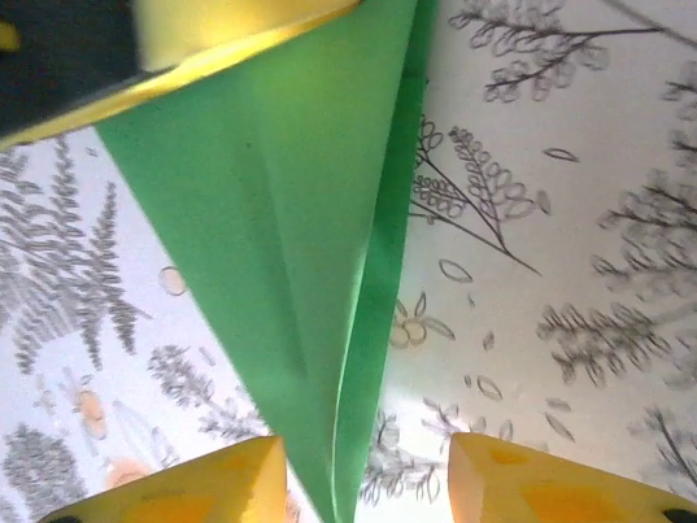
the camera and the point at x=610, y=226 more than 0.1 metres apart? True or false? false
